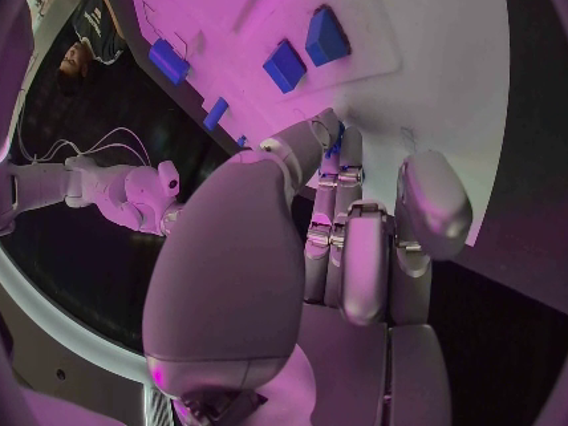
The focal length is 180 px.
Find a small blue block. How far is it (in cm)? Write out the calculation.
Pixel: (284, 65)
Opposite edges: (273, 52), (297, 81)
Apparent span = sqrt((297 - 273)^2 + (81 - 52)^2) = 38 px
Physical span ≈ 2.1 cm
Depth = focal length * physical span / apparent span = 180 * 2.1 / 38 = 9.9 cm
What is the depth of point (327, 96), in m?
0.129
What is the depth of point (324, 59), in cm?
7.4
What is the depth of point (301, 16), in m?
0.077
